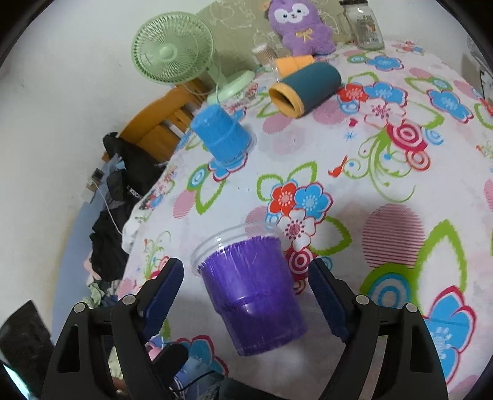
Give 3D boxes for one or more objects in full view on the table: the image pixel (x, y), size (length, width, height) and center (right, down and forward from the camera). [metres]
- purple plastic cup: [244, 270], [0.075, 0.058, 0.072], [0.014, 0.065, 0.118] m

